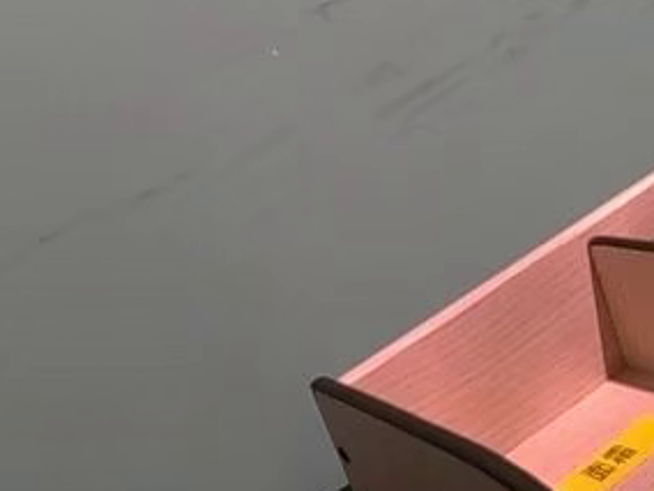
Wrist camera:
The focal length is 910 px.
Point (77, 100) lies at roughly 36.5 cm from the camera.
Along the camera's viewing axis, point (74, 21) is 35.8 cm out.
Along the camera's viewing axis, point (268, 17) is 39.7 cm out.
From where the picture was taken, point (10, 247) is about 36.5 cm away.
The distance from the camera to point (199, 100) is 39.0 cm.
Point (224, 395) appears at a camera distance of 42.5 cm.
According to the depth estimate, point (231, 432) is 43.0 cm from the camera.
